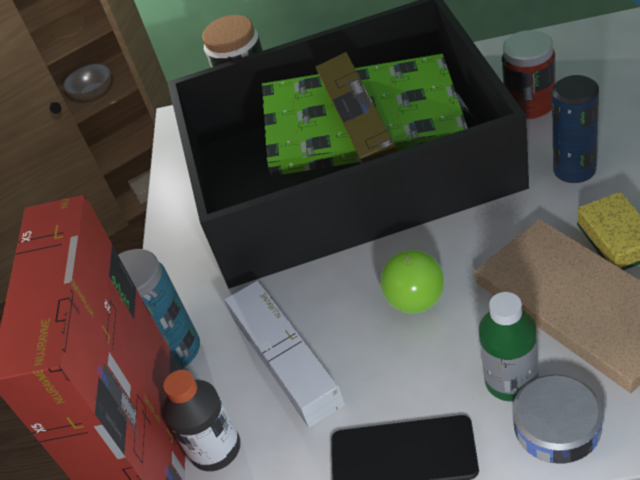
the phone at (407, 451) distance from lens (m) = 0.891
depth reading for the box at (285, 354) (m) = 0.968
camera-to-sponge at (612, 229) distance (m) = 1.003
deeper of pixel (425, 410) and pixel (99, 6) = pixel (99, 6)
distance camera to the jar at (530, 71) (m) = 1.139
